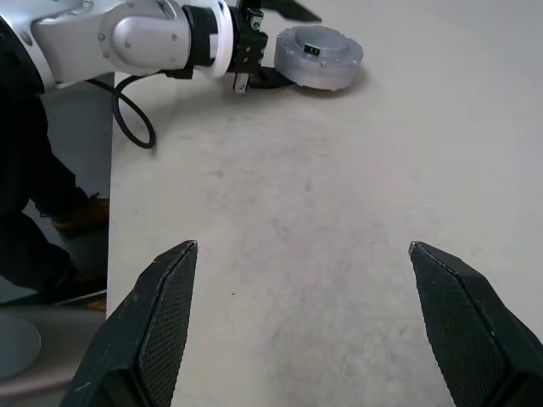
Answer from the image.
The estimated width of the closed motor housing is 8.4 centimeters.
